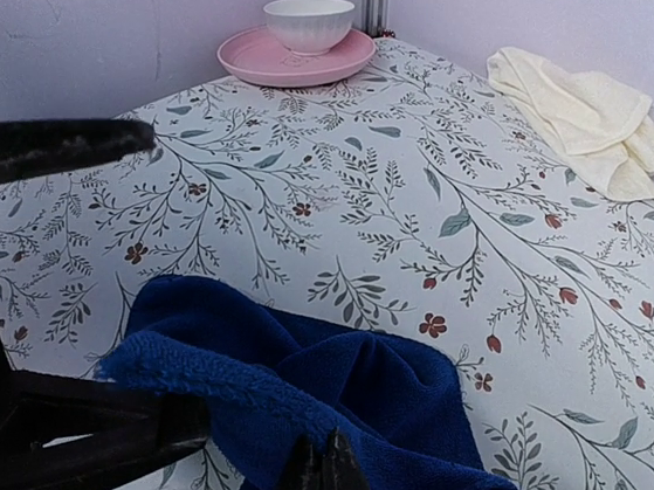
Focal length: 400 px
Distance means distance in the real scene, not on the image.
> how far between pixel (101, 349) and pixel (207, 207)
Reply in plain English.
The distance is about 13.3 cm.
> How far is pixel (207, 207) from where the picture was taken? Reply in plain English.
That's 29.5 cm.
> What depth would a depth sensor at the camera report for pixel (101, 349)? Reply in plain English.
21.2 cm or so.
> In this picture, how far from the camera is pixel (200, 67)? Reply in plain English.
50.0 cm, roughly.
